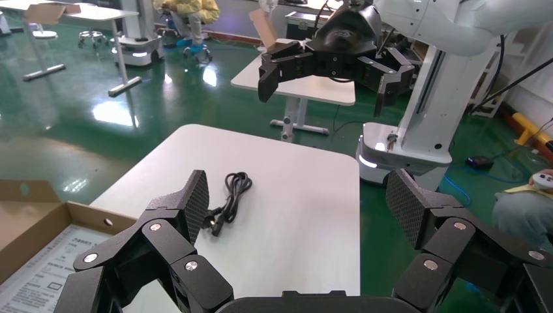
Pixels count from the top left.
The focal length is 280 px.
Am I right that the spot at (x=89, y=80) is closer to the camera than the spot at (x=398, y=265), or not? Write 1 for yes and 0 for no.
0
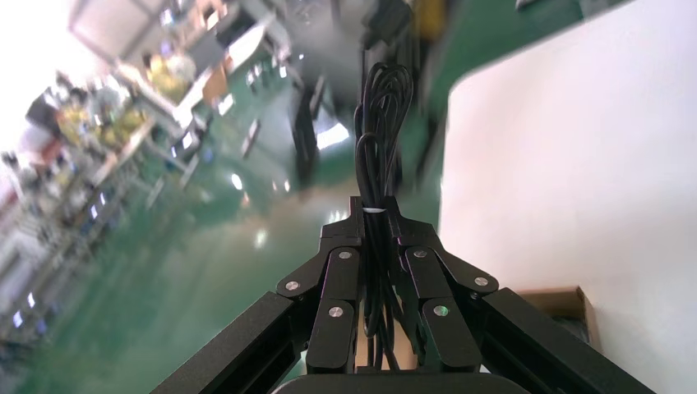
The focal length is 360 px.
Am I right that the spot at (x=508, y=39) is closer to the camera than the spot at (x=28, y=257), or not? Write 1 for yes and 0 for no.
1
